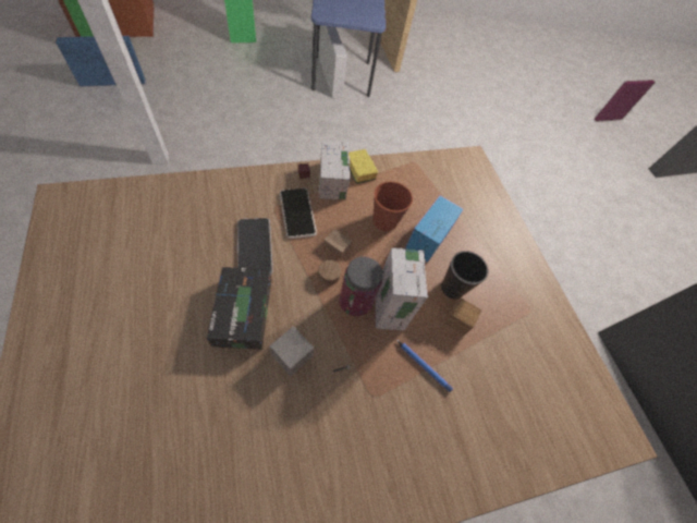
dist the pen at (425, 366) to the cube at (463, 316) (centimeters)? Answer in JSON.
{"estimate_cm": 12.9}

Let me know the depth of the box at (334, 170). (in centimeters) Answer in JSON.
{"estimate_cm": 88.6}

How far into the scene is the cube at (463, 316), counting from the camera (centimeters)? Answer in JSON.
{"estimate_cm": 76.2}

